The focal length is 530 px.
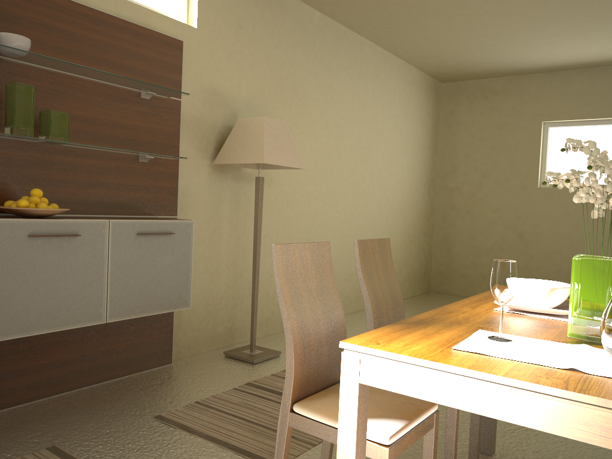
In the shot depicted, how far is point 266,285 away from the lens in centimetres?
462

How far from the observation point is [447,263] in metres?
7.51

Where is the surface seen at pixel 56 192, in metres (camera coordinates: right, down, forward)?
(-1.40, -0.21, 2.98)

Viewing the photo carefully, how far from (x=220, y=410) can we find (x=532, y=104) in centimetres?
579

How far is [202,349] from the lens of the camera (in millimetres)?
4038

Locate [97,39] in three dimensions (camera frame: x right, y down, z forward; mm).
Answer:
(-1232, -1123, 3126)

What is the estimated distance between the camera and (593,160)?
1.55 metres

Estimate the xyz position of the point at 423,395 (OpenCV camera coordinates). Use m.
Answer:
(0.29, 0.41, 1.32)

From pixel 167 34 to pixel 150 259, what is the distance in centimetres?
153

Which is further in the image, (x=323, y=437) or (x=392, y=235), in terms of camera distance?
(x=392, y=235)

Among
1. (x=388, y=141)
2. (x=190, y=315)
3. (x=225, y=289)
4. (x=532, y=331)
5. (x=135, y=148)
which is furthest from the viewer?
(x=388, y=141)

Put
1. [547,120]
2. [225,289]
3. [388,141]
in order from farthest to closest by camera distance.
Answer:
[547,120] → [388,141] → [225,289]

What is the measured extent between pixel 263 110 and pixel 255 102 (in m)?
0.11

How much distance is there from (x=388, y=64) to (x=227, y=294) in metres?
3.53

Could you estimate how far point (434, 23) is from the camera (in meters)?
5.16

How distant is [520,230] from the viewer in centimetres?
694

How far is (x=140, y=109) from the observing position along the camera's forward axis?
3404 millimetres

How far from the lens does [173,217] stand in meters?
3.68

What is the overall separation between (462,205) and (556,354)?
6.21m

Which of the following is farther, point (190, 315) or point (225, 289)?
point (225, 289)

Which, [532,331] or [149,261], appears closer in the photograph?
[532,331]

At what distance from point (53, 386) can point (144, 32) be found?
2.23m

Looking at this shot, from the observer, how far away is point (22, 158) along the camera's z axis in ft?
9.25
